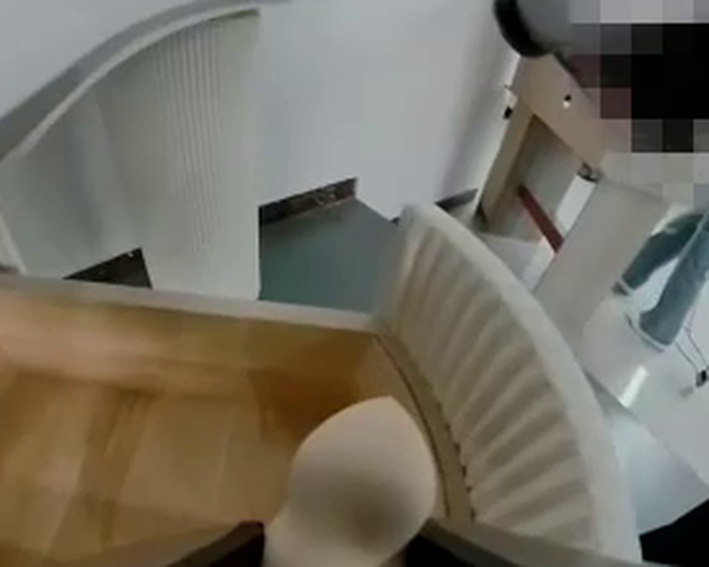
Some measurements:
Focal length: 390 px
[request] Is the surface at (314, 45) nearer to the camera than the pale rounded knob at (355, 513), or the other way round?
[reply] The pale rounded knob at (355, 513).
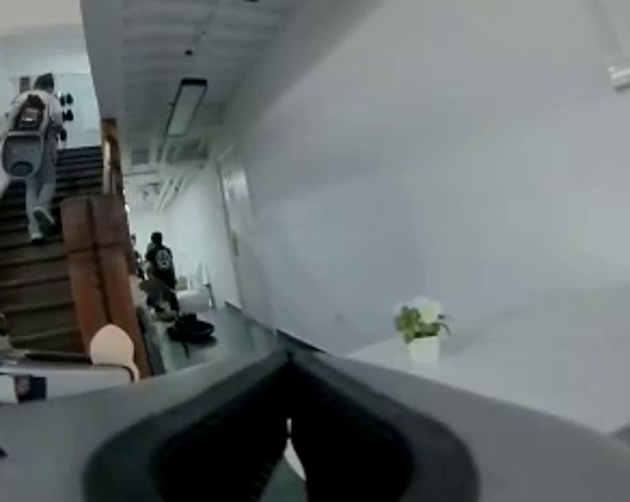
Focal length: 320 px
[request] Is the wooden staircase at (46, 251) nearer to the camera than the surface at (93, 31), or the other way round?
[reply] The surface at (93, 31).
